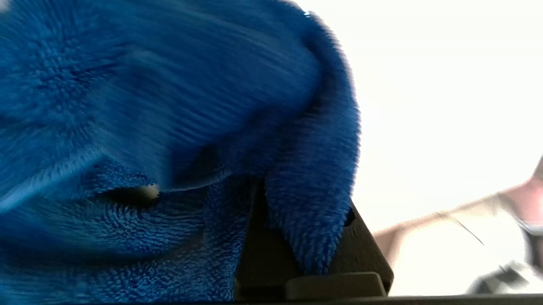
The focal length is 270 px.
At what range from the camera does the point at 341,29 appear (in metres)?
0.16
